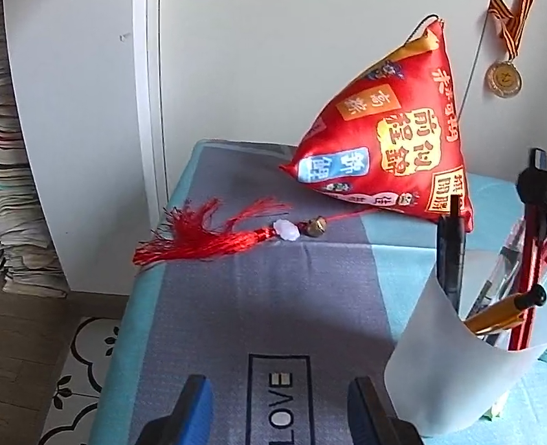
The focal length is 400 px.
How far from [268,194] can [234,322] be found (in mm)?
162

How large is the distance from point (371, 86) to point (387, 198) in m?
0.101

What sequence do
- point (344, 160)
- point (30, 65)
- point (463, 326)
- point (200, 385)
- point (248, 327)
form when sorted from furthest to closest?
point (30, 65)
point (344, 160)
point (248, 327)
point (463, 326)
point (200, 385)

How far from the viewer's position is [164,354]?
9.19 inches

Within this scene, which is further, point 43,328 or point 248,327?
point 43,328

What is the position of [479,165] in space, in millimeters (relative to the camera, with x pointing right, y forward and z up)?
(401, 705, 125)

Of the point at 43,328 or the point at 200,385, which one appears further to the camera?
the point at 43,328

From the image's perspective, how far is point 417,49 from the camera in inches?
12.79

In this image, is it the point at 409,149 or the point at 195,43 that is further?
the point at 195,43

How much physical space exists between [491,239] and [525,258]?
0.770ft

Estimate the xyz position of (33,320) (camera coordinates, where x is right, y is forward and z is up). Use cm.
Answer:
(-60.7, 84.3, -22.3)

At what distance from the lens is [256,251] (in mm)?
321

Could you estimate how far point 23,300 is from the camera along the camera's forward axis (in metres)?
0.890

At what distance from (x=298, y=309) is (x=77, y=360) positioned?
71.7 centimetres

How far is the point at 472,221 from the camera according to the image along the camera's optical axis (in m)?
0.374

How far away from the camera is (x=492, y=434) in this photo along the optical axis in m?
0.201

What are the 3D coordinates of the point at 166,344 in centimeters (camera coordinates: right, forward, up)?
(-7.0, 24.0, -7.7)

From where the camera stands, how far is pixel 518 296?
0.503 feet

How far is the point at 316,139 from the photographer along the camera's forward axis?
31.0 centimetres

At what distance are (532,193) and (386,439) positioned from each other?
13.6 cm

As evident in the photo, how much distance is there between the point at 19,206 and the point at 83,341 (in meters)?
0.353

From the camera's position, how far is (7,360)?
0.743m

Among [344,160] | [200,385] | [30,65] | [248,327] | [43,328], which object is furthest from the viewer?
[43,328]
